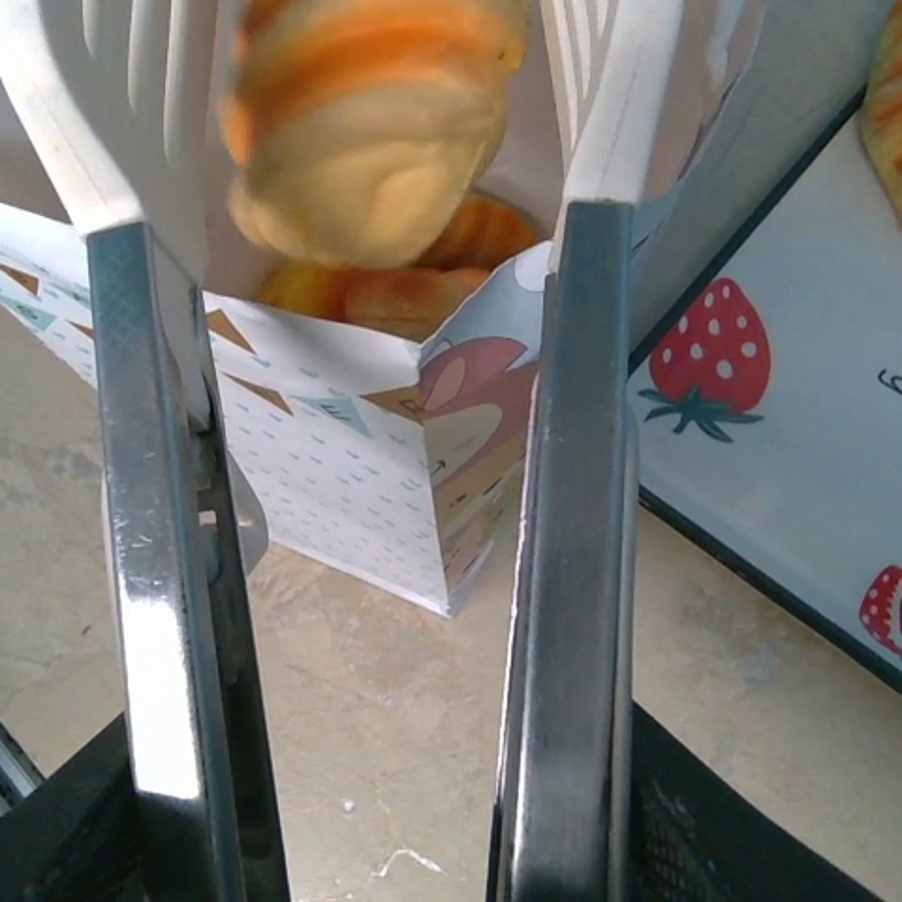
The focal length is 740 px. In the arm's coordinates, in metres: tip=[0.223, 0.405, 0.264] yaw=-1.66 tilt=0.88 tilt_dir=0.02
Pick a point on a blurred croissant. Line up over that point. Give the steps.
Blurred croissant: at (359, 158)
Going straight down, the gripper lands at: (458, 730)
Gap right in the picture ~ -0.003 m
Gap up in the picture ~ 0.091 m
Picture right, in the arm's axes = (cos(yaw), sin(yaw)) = (cos(-1.66), sin(-1.66)) = (-0.089, -0.996)
Picture up, in the arm's axes = (-sin(yaw), cos(yaw)) = (0.996, -0.089)
Move = gap right * picture right + gap up * picture up = -0.003 * (-0.089, -0.996) + 0.091 * (0.996, -0.089) = (0.091, -0.005) m
New position = tip + move = (0.223, 0.405) + (0.091, -0.005) = (0.314, 0.400) m
Distance to move = sqrt(0.091**2 + (-0.005)**2) = 0.091 m
Lined up before the move (within 0.02 m)? 0.091 >= 0.02, so no
